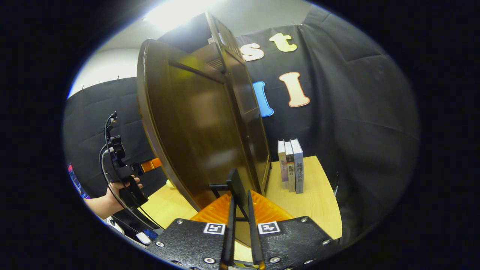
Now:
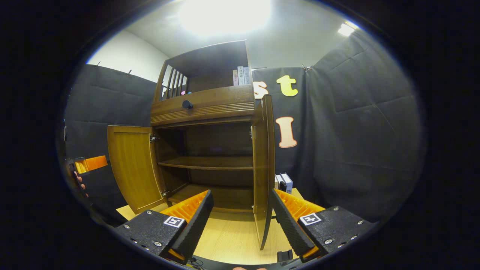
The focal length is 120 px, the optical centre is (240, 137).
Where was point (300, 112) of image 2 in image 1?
[306, 65]
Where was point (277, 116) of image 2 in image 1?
[279, 72]
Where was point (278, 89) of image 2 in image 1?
[274, 47]
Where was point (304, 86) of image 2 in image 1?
[302, 40]
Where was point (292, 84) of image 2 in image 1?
[288, 40]
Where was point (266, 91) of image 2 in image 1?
[261, 51]
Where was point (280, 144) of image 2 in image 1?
[290, 104]
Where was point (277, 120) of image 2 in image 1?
[281, 77]
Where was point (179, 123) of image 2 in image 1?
hidden
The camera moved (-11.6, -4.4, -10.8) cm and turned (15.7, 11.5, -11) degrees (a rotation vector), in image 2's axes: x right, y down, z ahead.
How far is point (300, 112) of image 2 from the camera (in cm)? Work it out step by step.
In image 1: (306, 65)
Lens distortion: too large to triangulate
Depth ~ 96.4 cm
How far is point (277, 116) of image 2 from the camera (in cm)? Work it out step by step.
In image 1: (279, 72)
Lens distortion: too large to triangulate
Depth ~ 100.8 cm
